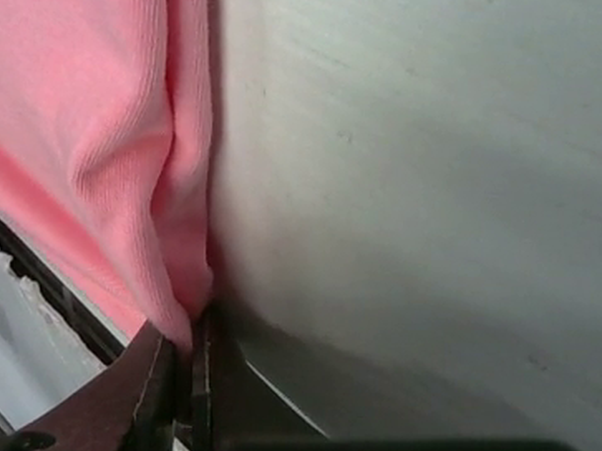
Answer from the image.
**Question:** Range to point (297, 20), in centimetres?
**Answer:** 8.7 centimetres.

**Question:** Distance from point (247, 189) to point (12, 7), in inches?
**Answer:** 2.6 inches.

